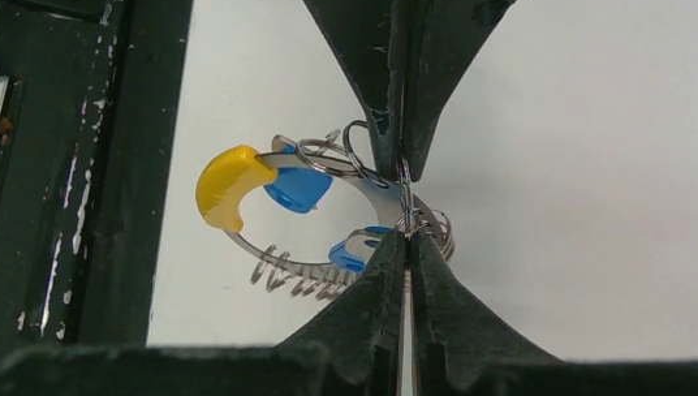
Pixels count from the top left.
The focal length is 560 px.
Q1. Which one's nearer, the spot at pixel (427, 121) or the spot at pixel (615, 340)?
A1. The spot at pixel (427, 121).

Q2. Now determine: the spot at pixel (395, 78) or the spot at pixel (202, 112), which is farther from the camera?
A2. The spot at pixel (202, 112).

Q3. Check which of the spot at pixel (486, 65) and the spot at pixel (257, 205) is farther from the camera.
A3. The spot at pixel (486, 65).

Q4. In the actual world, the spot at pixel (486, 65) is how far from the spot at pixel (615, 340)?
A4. 10.0 inches.

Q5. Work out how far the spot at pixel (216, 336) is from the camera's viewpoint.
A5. 13.3 inches.

